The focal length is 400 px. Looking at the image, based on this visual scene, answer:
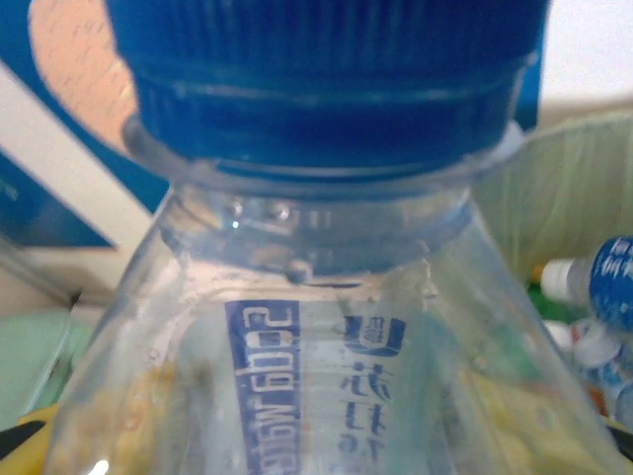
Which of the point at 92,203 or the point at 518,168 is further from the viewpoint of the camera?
the point at 92,203

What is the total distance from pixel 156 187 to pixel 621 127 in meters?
0.410

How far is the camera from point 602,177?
257mm

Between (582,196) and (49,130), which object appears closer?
(582,196)

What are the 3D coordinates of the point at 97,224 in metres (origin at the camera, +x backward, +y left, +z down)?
(-0.544, 0.303, -0.018)

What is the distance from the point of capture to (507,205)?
10.85 inches

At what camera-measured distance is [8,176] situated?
0.498 metres

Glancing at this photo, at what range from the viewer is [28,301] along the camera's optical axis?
2.407 feet

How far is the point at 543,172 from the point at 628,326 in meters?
0.107

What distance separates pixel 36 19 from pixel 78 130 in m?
0.113

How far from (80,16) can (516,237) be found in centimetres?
35.8

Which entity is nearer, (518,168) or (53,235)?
(518,168)

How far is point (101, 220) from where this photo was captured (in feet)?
1.738

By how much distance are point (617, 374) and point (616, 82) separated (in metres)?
0.187

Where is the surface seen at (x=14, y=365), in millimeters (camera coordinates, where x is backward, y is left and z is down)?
(-569, 439, 186)

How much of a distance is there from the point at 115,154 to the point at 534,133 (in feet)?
1.236

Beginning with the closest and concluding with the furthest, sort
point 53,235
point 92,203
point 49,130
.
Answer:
point 49,130
point 92,203
point 53,235

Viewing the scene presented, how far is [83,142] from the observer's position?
0.401 meters

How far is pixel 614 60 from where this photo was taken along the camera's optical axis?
220 mm

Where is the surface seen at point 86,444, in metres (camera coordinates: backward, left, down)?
(-0.061, 0.036, 0.032)

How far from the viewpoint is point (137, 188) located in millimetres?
446

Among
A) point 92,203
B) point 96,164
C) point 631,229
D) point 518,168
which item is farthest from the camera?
point 92,203

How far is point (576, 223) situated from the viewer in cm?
29.3
